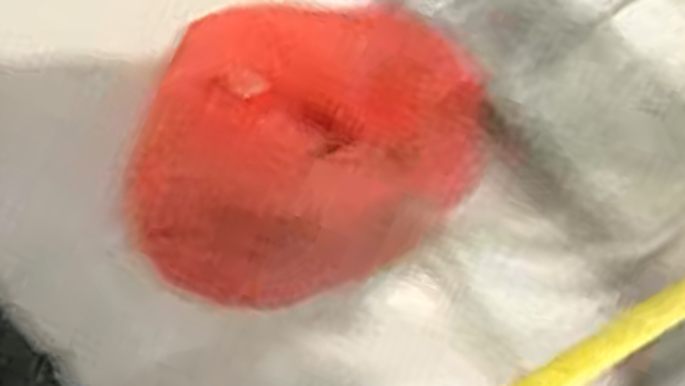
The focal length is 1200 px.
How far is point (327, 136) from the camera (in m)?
0.674
